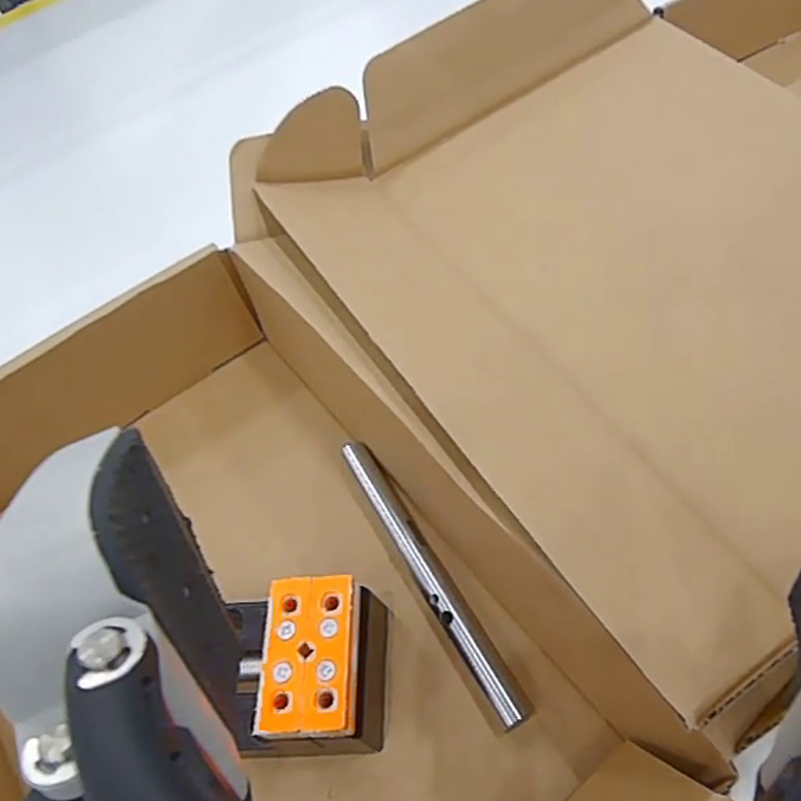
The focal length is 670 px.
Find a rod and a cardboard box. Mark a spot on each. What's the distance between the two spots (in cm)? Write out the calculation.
Rod: at (437, 590), depth ≈ 28.5 cm
Cardboard box: at (708, 321), depth ≈ 28.9 cm
Difference across the image ≈ 16.5 cm
Depth difference = 28.9 - 28.5 = 0.4 cm
Total distance = sqrt(difference across the image^2 + depth difference^2) = sqrt(16.5^2 + 0.4^2) = 16.5 cm
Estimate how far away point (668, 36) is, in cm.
38.7
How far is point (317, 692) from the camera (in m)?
0.23
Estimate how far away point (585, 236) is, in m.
0.32
